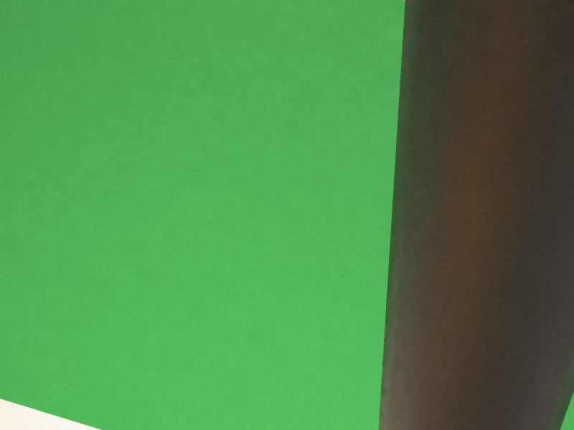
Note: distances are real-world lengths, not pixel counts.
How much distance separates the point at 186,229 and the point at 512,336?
170.3 cm

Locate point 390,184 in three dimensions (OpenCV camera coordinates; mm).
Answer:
(313, -92, 2133)

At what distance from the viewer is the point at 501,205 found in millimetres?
192

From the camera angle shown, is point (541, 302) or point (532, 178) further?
point (541, 302)

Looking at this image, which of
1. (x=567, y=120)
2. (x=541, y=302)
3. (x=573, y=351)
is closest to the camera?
(x=567, y=120)

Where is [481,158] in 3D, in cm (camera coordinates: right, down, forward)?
(5.2, -1.5, 18.7)

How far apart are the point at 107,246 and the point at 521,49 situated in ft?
5.696

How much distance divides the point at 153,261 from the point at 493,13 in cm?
168.6

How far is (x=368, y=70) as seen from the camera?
261.3cm

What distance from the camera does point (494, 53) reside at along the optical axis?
0.551 feet

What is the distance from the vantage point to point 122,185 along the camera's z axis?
6.540 feet

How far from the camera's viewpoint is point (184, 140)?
218.1 centimetres

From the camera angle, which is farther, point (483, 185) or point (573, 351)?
point (573, 351)

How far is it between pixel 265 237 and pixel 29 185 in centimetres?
67.2

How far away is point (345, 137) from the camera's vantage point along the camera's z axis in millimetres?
2287

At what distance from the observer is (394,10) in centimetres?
300.7

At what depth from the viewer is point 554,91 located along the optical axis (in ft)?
0.551

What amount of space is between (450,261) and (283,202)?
1.804m

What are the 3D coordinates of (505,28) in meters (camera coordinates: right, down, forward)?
(0.050, -0.043, 0.163)

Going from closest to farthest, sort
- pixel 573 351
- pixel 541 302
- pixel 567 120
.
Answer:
pixel 567 120, pixel 541 302, pixel 573 351

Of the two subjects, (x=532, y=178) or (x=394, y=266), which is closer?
(x=532, y=178)

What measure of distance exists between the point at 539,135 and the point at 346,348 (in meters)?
1.524

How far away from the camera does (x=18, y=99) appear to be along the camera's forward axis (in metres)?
2.238
